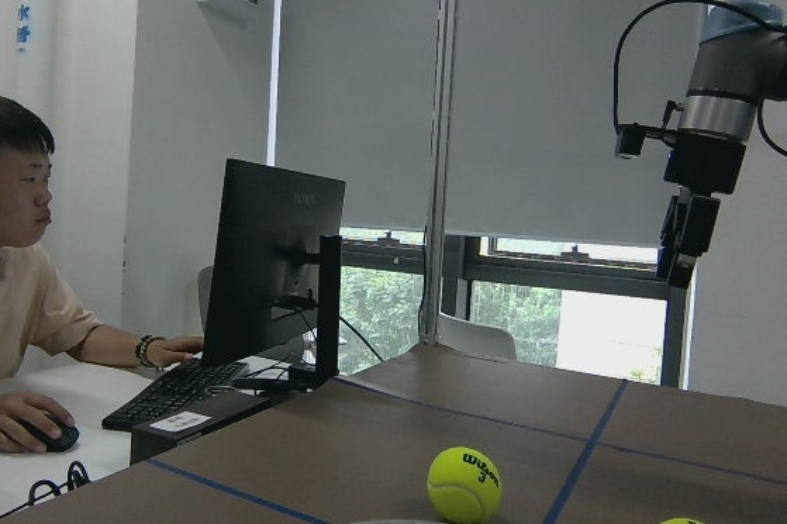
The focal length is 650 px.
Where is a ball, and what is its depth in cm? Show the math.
Location: (463, 476)
Opposite edges: (427, 485), (501, 485)
Span in pixels = 501 - 427 = 74 px
Actual span ≈ 6.8 cm
Distance from the camera = focal length · actual span / span in pixels = 650 · 6.8 / 74 = 59.7 cm
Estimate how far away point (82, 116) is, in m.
2.307
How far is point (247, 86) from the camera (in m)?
2.803
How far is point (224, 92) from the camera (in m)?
2.667
